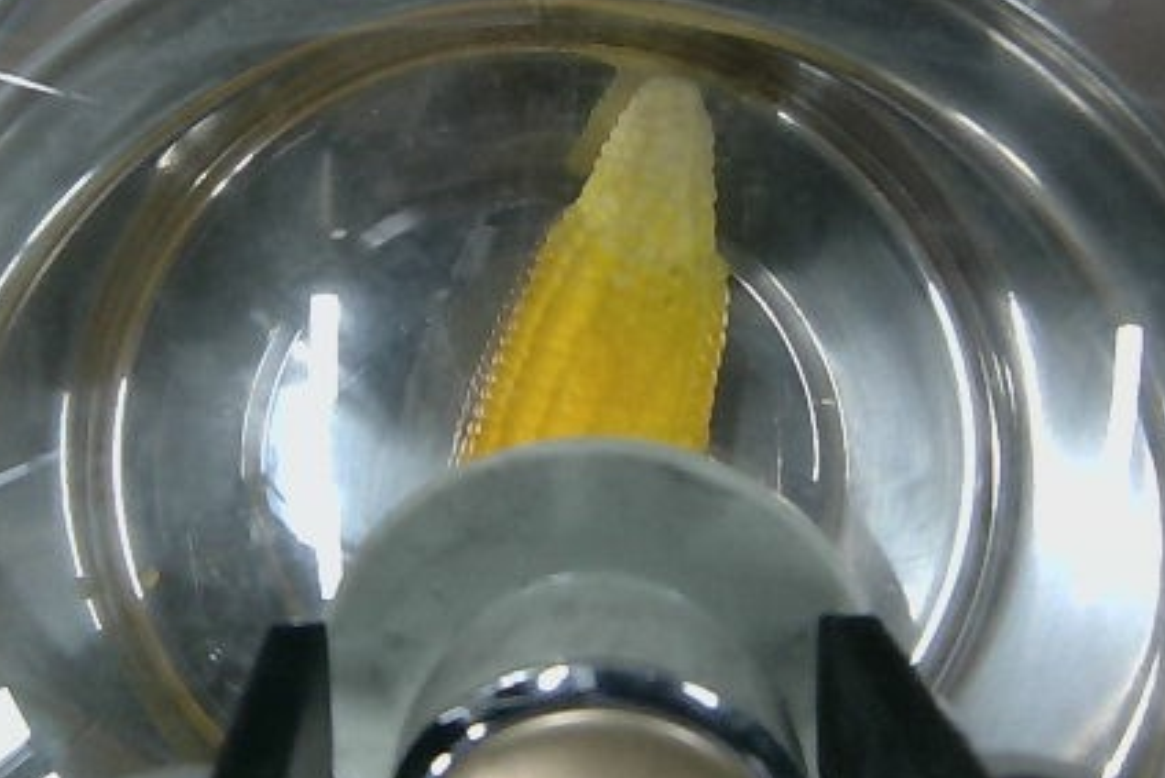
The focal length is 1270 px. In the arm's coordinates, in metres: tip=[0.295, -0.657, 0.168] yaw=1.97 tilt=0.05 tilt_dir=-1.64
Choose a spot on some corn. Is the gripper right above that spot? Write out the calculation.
Corn: at (608, 345)
Spot straight below the gripper: (572, 688)
Gap right in the image: about 0.009 m
Gap up in the image: about 0.030 m
Image right, in the arm's axes = (cos(yaw), sin(yaw)) = (cos(1.97), sin(1.97)) = (-0.389, 0.921)
Image up, in the arm's axes = (-sin(yaw), cos(yaw)) = (-0.921, -0.389)
Move = gap right * image right + gap up * image up = 0.009 * (-0.389, 0.921) + 0.030 * (-0.921, -0.389) = (-0.031, -0.003) m
Target = tip + move = (0.295, -0.657) + (-0.031, -0.003) = (0.264, -0.660) m
Distance to move = sqrt((-0.031)^2 + (-0.003)^2) = 0.031 m
Lined up (within 0.02 m)? 0.031 >= 0.02, so no
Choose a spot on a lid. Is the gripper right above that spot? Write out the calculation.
Lid: at (199, 207)
Spot straight below the gripper: (572, 688)
Gap right in the image: about -0.070 m
Gap up in the image: about 0.056 m
Image right, in the arm's axes = (cos(yaw), sin(yaw)) = (cos(1.97), sin(1.97)) = (-0.389, 0.921)
Image up, in the arm's axes = (-sin(yaw), cos(yaw)) = (-0.921, -0.389)
Move = gap right * image right + gap up * image up = -0.070 * (-0.389, 0.921) + 0.056 * (-0.921, -0.389) = (-0.024, -0.086) m
Target = tip + move = (0.295, -0.657) + (-0.024, -0.086) = (0.271, -0.743) m
Distance to move = sqrt((-0.024)^2 + (-0.086)^2) = 0.089 m
Lined up (within 0.02 m)? 0.089 >= 0.02, so no
